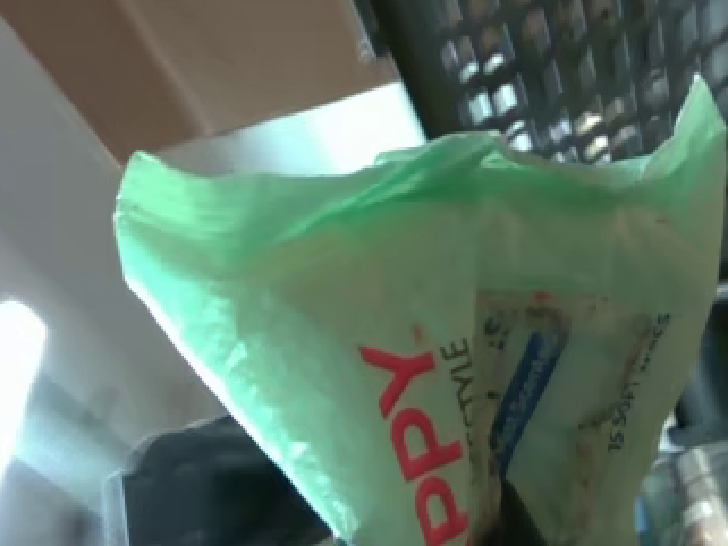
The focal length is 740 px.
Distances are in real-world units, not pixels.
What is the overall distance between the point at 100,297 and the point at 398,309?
316.4cm

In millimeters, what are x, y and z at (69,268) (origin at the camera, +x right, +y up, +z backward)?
(-1101, 21, -2911)

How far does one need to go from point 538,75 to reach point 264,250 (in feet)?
1.284

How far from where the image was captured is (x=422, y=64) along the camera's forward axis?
41.1 centimetres

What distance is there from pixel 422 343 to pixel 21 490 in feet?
9.924

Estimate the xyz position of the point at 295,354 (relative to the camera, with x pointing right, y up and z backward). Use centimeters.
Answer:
(-0.6, -0.8, -7.3)

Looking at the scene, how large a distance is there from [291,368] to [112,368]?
3251 mm

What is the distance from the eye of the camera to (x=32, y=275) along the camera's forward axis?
9.067 ft

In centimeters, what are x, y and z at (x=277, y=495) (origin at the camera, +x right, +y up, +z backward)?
(-3.6, -9.5, -32.5)

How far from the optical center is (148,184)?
0.286 ft

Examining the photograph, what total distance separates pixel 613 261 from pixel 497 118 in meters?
0.377

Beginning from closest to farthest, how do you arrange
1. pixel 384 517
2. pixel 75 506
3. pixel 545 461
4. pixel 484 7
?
pixel 384 517, pixel 545 461, pixel 484 7, pixel 75 506

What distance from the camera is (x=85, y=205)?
116.71 inches

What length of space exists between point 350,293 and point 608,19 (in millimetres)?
400

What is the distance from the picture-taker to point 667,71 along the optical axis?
44.6 centimetres

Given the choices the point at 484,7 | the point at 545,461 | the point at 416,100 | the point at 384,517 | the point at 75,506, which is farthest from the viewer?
the point at 75,506

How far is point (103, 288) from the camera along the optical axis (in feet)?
10.079

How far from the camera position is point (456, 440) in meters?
0.072

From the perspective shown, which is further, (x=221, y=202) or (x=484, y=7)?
(x=484, y=7)

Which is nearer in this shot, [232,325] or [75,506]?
[232,325]

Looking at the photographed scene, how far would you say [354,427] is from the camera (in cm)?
7.1

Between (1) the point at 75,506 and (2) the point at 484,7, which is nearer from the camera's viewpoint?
(2) the point at 484,7

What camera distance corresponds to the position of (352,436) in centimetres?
7.1
